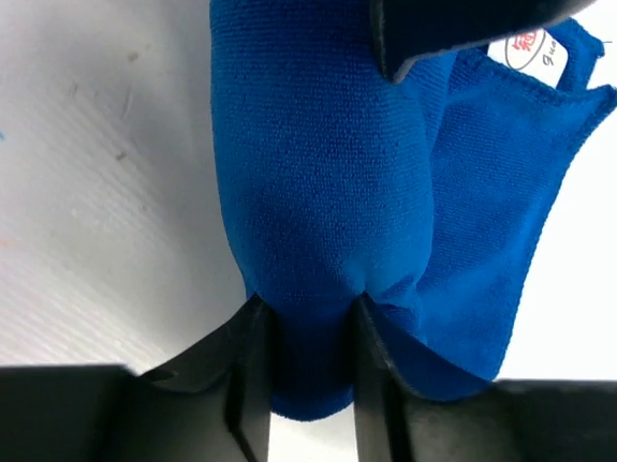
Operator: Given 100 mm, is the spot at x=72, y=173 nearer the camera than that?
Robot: No
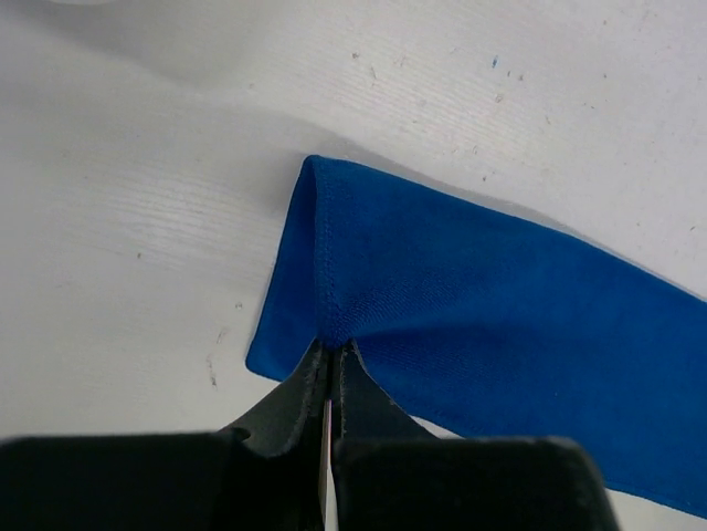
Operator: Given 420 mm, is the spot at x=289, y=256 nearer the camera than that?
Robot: Yes
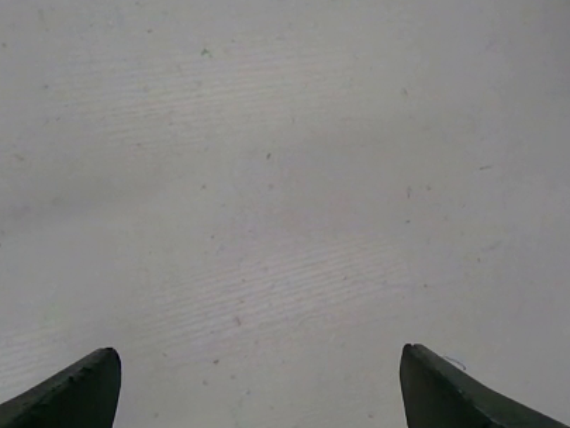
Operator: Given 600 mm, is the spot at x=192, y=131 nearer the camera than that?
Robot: Yes
